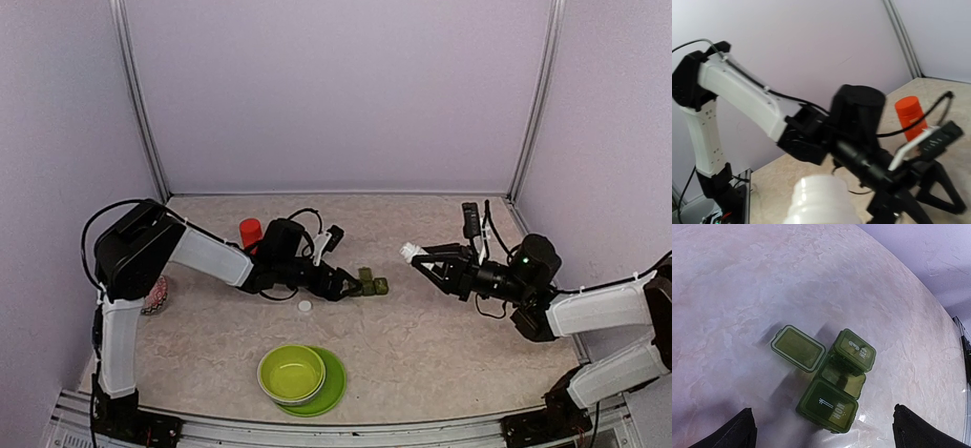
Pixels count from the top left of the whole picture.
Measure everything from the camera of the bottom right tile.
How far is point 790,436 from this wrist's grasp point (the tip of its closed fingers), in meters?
0.039

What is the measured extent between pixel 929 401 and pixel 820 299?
0.702 feet

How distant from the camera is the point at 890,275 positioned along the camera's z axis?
332 millimetres

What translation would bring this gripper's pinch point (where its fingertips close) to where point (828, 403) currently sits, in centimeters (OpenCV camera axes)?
(0.4, -0.2, 1.7)

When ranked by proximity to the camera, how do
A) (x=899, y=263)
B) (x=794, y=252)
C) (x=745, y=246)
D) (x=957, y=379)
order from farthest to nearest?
1. (x=899, y=263)
2. (x=957, y=379)
3. (x=794, y=252)
4. (x=745, y=246)

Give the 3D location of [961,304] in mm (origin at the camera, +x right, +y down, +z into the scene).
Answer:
(527, -120, 460)

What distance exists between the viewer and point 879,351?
19.6 centimetres

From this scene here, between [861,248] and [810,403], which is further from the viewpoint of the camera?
[861,248]

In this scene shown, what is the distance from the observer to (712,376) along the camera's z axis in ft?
0.344

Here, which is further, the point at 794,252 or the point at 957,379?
the point at 957,379

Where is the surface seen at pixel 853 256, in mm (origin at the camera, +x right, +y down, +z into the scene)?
(63, -158, 297)

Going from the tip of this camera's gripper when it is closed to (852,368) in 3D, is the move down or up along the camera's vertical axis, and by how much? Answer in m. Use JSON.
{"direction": "up", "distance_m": 0.023}

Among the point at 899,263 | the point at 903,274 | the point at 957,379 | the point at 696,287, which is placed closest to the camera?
the point at 696,287

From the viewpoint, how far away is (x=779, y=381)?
0.128 metres

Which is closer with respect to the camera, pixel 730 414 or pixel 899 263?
pixel 730 414

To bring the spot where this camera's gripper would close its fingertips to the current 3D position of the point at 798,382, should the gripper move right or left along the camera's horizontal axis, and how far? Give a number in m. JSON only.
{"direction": "left", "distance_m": 0.021}

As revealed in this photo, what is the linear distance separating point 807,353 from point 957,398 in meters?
0.330

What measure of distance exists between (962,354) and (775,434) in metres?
0.510

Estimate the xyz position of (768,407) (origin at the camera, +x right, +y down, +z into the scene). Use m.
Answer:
(-0.041, 0.055, 0.114)

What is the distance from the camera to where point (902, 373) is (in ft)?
0.642

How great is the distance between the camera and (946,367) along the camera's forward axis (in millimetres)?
268

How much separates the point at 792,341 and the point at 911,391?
16.8cm

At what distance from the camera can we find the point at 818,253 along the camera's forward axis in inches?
9.63

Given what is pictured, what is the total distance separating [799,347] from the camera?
0.445 ft

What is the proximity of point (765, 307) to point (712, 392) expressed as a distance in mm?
94

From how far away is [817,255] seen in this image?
0.792 feet

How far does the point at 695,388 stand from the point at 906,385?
0.749ft
